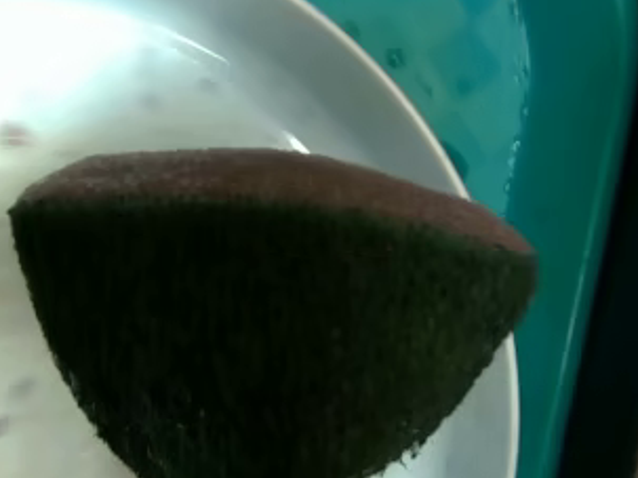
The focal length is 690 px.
Depth to the point at (546, 291), please.
[A] 29.6 centimetres
[B] 7.7 centimetres
[C] 15.1 centimetres
[D] 3.9 centimetres
=> [C] 15.1 centimetres
Please report the distance between the lens and the point at (194, 432).
[A] 4.4 centimetres
[B] 2.0 centimetres
[C] 3.0 centimetres
[D] 6.5 centimetres
=> [D] 6.5 centimetres
What is the distance between the camera and the point at (609, 405)?
[A] 6.3 centimetres
[B] 9.9 centimetres
[C] 4.1 centimetres
[D] 15.5 centimetres
=> [D] 15.5 centimetres
What is the distance between the camera and the point at (76, 148)?
[A] 28.6 centimetres
[B] 13.6 centimetres
=> [B] 13.6 centimetres
Tell me the distance from the viewpoint to the point at (81, 142).
[A] 23.9 centimetres
[B] 13.6 centimetres
[C] 7.8 centimetres
=> [B] 13.6 centimetres
the camera and the point at (38, 32) more than 20 centimetres apart?
[A] Yes
[B] No
=> [B] No
Depth to the point at (460, 167), please.
[A] 22.8 centimetres
[B] 14.9 centimetres
=> [B] 14.9 centimetres
